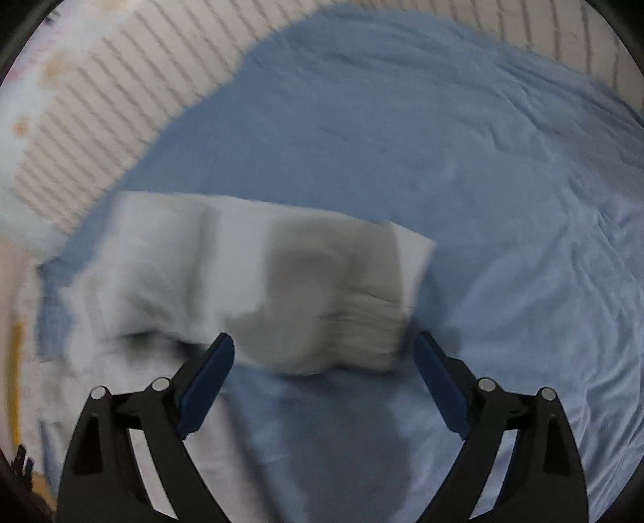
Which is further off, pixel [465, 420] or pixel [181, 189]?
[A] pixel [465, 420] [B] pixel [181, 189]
[B]
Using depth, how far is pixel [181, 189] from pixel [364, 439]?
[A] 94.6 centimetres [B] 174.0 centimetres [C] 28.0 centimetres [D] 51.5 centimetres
[D]
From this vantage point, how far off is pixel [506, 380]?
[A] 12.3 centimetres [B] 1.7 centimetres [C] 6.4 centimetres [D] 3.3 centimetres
[A]
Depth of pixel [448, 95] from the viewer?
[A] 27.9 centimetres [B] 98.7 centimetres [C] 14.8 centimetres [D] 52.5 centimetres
[A]
